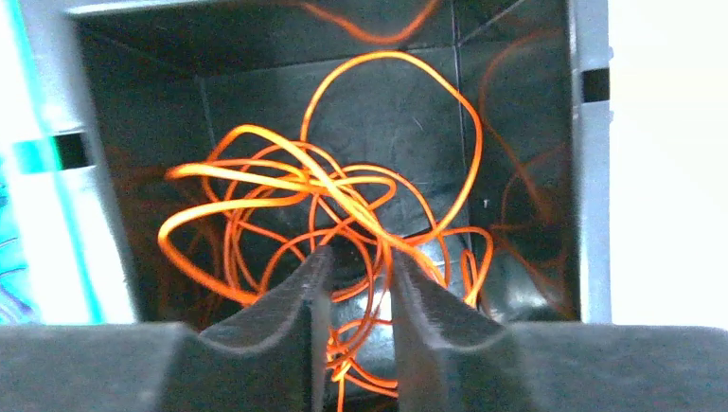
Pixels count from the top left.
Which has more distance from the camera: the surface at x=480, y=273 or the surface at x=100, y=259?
The surface at x=480, y=273.
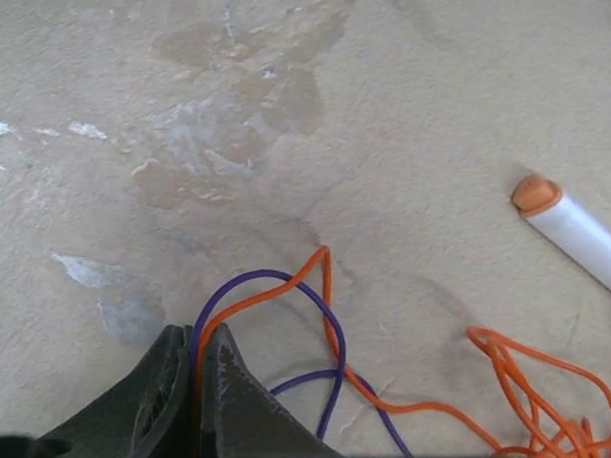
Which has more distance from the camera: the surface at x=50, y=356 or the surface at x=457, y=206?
The surface at x=457, y=206.
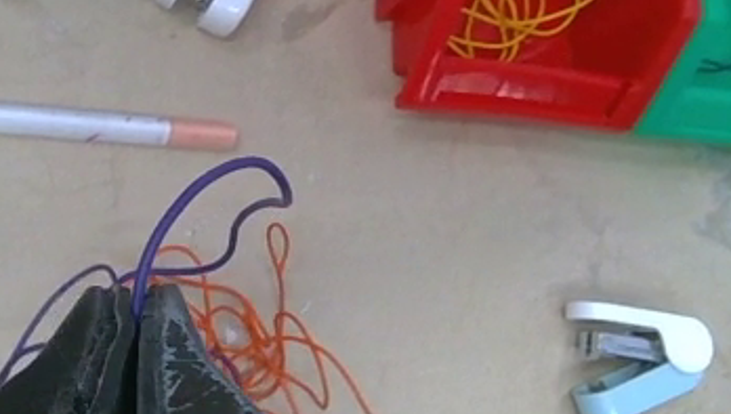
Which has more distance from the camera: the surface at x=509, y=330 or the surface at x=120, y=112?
The surface at x=509, y=330.
